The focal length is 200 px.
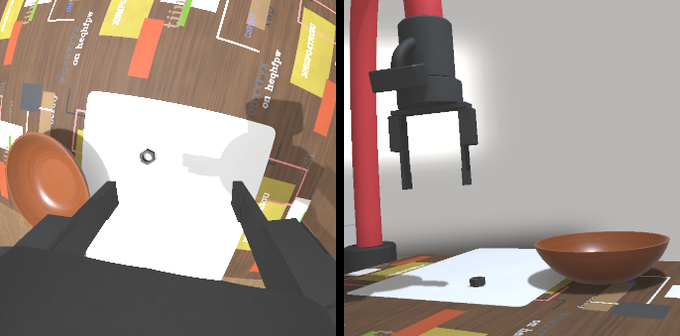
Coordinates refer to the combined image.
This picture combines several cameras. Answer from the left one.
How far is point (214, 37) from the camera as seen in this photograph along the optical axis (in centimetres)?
18.2

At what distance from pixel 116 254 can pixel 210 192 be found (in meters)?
0.18

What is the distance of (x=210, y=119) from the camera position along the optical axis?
21.1 centimetres

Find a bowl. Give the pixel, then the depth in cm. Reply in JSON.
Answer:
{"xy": [44, 178], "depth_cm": 25.7}

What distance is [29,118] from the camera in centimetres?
23.7

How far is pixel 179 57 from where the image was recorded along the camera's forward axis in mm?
194

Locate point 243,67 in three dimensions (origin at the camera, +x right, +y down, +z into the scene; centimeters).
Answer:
(8.2, -11.4, 18.8)

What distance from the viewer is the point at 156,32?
18.7 centimetres

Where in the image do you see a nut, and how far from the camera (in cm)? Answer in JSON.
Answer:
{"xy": [146, 161], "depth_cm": 23.0}

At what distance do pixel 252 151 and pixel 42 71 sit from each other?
0.30m

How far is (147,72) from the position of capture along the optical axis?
8.01 inches

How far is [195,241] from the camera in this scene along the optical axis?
0.866 feet

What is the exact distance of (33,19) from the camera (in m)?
0.19

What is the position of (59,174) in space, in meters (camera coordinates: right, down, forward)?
(-0.154, 0.009, 0.252)

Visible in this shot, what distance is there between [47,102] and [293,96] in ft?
1.05
